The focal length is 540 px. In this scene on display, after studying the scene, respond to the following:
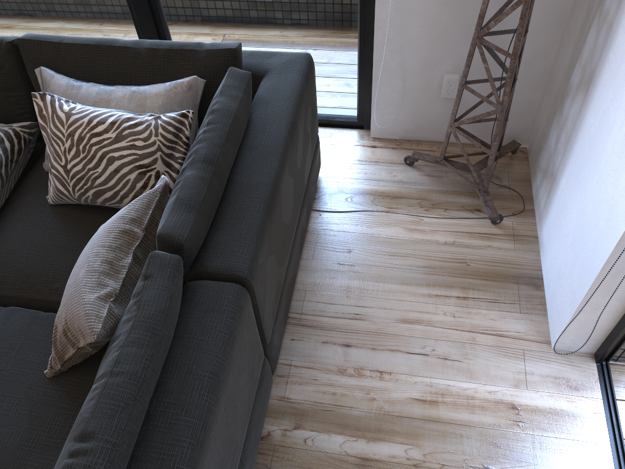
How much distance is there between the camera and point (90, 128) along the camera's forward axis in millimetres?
1603

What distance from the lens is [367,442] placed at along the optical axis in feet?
5.30

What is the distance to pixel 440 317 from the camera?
73.6 inches

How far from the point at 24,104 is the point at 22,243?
0.59m

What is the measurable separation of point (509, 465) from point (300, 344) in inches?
28.8

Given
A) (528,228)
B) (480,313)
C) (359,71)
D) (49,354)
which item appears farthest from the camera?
(359,71)

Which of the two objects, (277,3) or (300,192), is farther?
(277,3)

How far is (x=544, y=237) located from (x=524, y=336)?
404 mm

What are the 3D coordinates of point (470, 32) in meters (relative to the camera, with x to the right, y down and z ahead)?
(0.59, -0.78, 2.01)

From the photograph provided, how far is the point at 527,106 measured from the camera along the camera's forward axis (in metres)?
2.22

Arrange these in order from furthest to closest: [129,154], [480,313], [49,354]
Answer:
[480,313]
[129,154]
[49,354]

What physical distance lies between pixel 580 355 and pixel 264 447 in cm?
105

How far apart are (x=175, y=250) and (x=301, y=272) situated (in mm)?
804

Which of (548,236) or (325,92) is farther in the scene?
(325,92)

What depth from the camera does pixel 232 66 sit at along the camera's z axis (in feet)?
5.45

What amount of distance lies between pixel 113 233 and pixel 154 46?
758 mm

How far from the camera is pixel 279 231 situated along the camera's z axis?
1.58 m

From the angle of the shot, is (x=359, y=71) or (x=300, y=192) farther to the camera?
(x=359, y=71)

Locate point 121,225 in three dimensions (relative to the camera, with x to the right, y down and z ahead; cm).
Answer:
(-48, -4, 135)

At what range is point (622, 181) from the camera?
1340 mm

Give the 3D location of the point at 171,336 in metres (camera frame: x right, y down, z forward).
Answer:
(-0.30, 0.20, 1.17)

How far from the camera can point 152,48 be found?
69.8 inches

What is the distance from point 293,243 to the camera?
1.85 meters
